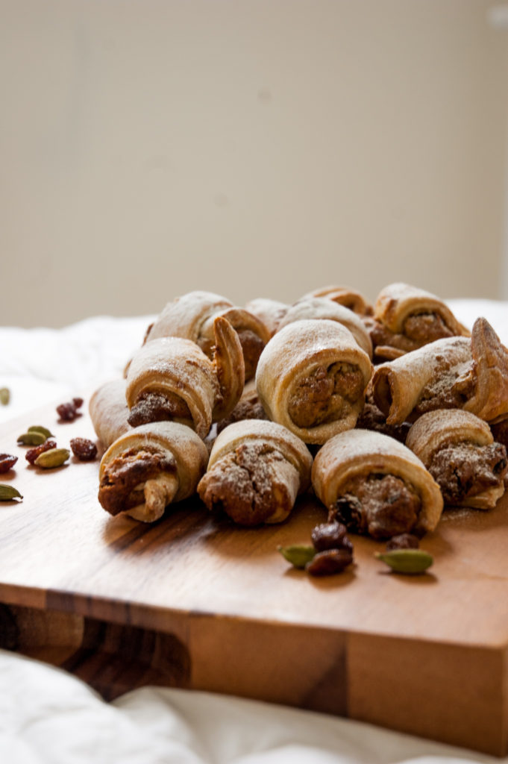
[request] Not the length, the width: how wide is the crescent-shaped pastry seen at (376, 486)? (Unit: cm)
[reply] 3.6 centimeters
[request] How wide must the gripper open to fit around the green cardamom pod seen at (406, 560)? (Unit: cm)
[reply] Probably around 0.6 centimeters.
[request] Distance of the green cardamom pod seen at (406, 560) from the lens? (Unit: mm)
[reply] I'd say 291 millimeters.
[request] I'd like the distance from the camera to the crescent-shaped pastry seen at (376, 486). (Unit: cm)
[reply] 31.2 centimeters or so.
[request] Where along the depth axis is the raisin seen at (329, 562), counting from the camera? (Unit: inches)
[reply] About 11.4 inches.
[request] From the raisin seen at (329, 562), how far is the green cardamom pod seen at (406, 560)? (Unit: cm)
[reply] It's about 1.9 centimeters.
